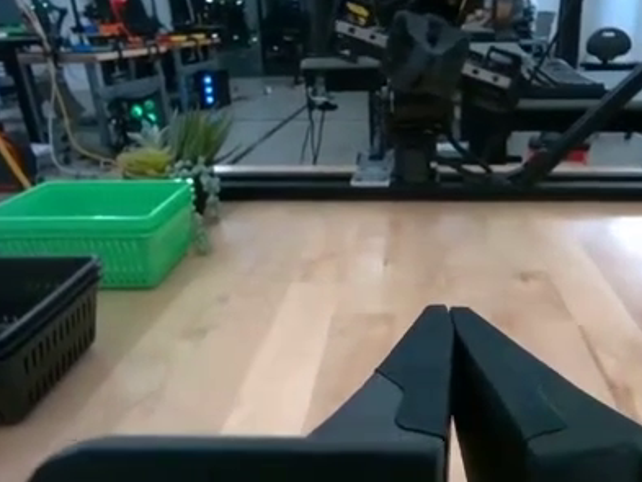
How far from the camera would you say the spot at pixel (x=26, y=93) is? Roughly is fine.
373cm

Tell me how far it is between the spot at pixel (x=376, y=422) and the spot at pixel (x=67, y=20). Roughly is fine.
482cm

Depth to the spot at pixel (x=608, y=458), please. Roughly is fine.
4cm

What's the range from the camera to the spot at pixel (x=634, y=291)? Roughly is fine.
42cm

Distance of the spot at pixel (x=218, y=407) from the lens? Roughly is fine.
34cm

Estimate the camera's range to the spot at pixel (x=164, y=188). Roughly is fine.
55cm

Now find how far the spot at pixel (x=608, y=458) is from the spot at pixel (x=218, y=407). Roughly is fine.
32cm

